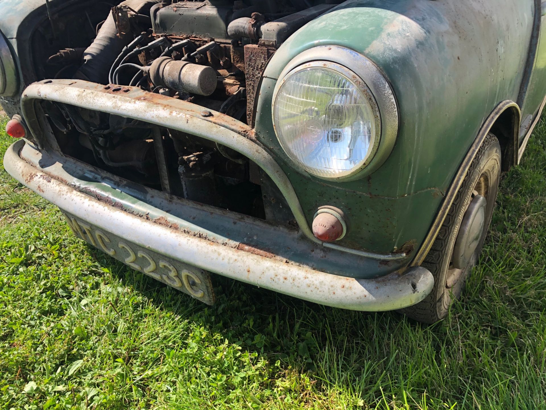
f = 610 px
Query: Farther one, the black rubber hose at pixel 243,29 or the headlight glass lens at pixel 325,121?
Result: the black rubber hose
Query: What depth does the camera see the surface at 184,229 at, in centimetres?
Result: around 128 centimetres
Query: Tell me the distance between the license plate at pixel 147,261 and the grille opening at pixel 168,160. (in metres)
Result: around 0.26 metres
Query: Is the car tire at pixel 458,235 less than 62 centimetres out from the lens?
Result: nope
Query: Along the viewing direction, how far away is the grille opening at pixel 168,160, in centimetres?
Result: around 147 centimetres
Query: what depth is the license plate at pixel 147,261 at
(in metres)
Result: around 1.36 metres
